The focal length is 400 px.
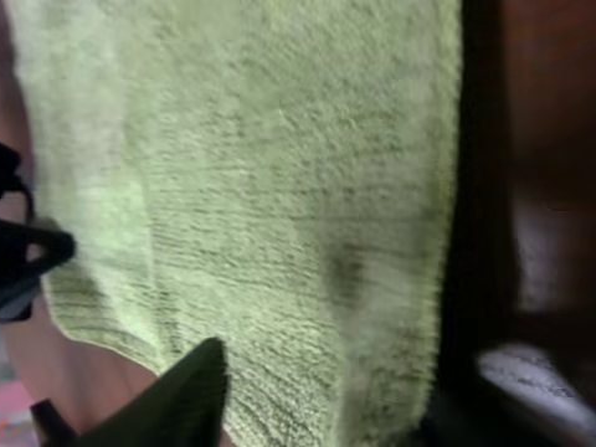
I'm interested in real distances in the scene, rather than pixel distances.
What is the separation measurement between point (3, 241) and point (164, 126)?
195 mm

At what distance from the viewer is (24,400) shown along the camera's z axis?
1.020m

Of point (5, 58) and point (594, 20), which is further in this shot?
point (5, 58)

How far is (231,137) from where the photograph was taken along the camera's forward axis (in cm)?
11.4

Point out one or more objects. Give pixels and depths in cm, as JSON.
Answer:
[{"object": "cloth", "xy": [245, 162], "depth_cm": 11.1}]

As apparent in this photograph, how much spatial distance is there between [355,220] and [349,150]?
1.5 centimetres

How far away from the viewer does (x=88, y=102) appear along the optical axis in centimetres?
19.4

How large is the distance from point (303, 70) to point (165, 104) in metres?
0.068

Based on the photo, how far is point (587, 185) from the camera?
0.201 ft

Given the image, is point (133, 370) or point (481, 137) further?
point (133, 370)

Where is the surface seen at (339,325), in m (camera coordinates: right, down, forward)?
(0.010, 0.024, 0.096)

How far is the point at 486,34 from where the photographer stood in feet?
0.217

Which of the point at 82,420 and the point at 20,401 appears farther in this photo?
the point at 20,401

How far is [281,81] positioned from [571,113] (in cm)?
6.0

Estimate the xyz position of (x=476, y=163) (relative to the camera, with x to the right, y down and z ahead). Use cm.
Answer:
(3.3, -1.1, 7.2)

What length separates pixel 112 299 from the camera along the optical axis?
210 millimetres

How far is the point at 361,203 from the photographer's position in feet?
0.278

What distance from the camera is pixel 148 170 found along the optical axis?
0.157 m
